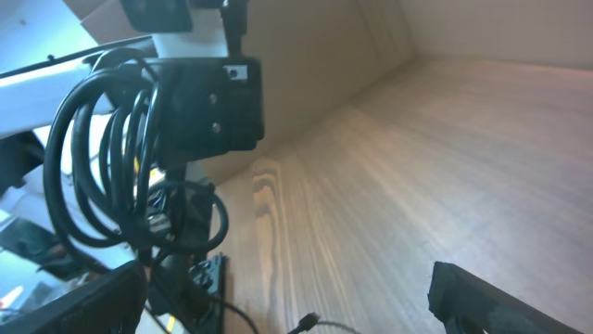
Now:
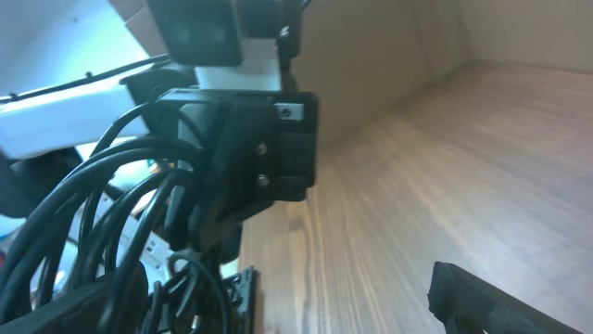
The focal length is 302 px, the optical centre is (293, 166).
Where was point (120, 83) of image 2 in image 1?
[84, 62]
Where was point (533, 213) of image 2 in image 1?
[463, 179]
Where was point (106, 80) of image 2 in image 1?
[68, 62]
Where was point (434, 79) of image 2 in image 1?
[385, 72]
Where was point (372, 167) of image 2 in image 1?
[331, 153]
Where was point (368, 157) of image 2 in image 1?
[327, 145]
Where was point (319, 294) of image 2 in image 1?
[284, 268]
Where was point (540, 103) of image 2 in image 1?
[471, 88]
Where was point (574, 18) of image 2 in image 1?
[492, 14]
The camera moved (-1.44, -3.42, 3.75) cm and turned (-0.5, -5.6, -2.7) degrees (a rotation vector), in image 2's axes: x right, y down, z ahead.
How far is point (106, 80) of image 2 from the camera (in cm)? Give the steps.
Match in image 1: (68, 62)
Lens distortion: small
Without the rotation = (68, 62) rotated by (0.5, 5.6, 2.7) degrees = (115, 57)
Disparity in y = 57 - 80 = -23 px
Pixels from centre = 57 - 166 = -109 px
Depth = (focal length * move down - pixels from centre * move ahead) / disparity = (302 * (-3.42) - (-109) * 3.75) / (-23) = (-1032.84 - (-408.75)) / (-23) = -624.09 / (-23) = 27.1 cm
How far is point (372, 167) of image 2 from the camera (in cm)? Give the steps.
Match in image 1: (331, 153)
Lens distortion: small
Without the rotation = (331, 153) rotated by (0.5, 5.6, 2.7) degrees = (362, 153)
Disparity in y = 153 - 167 = -14 px
Pixels from centre = 153 - 166 = -13 px
Depth = (focal length * move down - pixels from centre * move ahead) / disparity = (302 * (-3.42) - (-13) * 3.75) / (-14) = (-1032.84 - (-48.75)) / (-14) = -984.09 / (-14) = 70.3 cm
